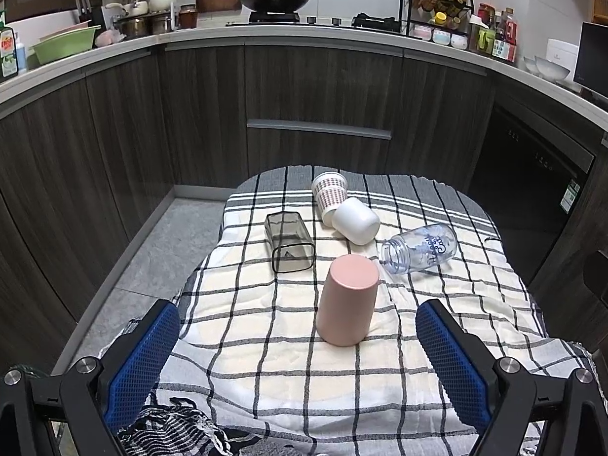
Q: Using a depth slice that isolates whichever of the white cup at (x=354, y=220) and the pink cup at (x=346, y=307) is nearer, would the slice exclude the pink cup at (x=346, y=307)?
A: no
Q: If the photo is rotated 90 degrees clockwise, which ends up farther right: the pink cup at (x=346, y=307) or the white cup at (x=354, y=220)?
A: the white cup
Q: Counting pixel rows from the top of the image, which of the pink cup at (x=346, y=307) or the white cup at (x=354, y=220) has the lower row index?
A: the white cup
